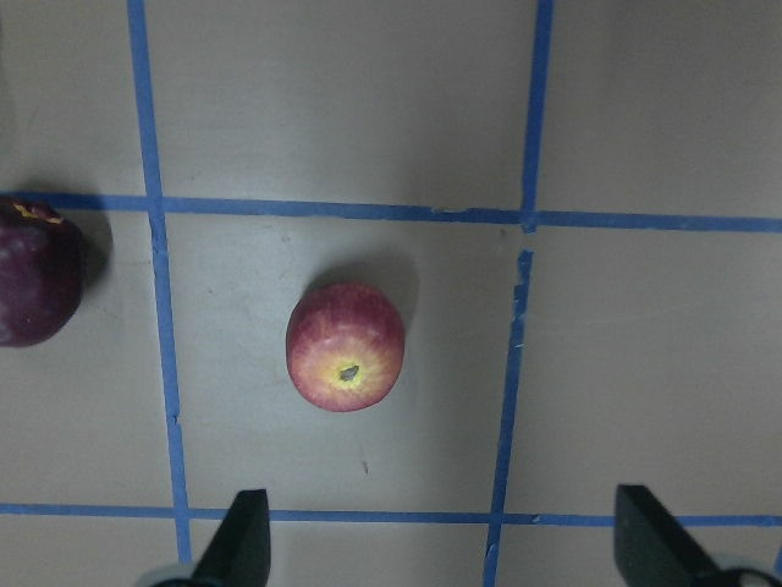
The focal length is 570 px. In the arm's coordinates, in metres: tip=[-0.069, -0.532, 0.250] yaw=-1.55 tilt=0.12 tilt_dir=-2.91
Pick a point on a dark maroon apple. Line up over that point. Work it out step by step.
Dark maroon apple: pixel (42, 256)
Where the gripper would land: (406, 303)
Gap right in the picture ≈ -0.201 m
Gap up in the picture ≈ 0.047 m
Picture right, in the arm's axes = (cos(yaw), sin(yaw)) = (cos(-1.55), sin(-1.55)) = (0.021, -1.000)
Picture up, in the arm's axes = (-sin(yaw), cos(yaw)) = (1.000, 0.021)
Move = gap right × picture right + gap up × picture up = -0.201 × (0.021, -1.000) + 0.047 × (1.000, 0.021) = (0.043, 0.202) m
Target = tip + move = (-0.069, -0.532) + (0.043, 0.202) = (-0.026, -0.330) m
Length of the move = √(0.043² + 0.202²) = 0.207 m
Lined up already (within 0.02 m)? 0.207 ≥ 0.02, so no
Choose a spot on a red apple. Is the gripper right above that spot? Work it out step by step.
Red apple: pixel (346, 329)
Where the gripper would land: (406, 303)
Gap right in the picture ≈ -0.036 m
Gap up in the picture ≈ 0.002 m
Picture right, in the arm's axes = (cos(yaw), sin(yaw)) = (cos(-1.55), sin(-1.55)) = (0.021, -1.000)
Picture up, in the arm's axes = (-sin(yaw), cos(yaw)) = (1.000, 0.021)
Move = gap right × picture right + gap up × picture up = -0.036 × (0.021, -1.000) + 0.002 × (1.000, 0.021) = (0.001, 0.036) m
Target = tip + move = (-0.069, -0.532) + (0.001, 0.036) = (-0.068, -0.496) m
Length of the move = √(0.001² + 0.036²) = 0.036 m
Lined up (within 0.02 m)? 0.036 ≥ 0.02, so no
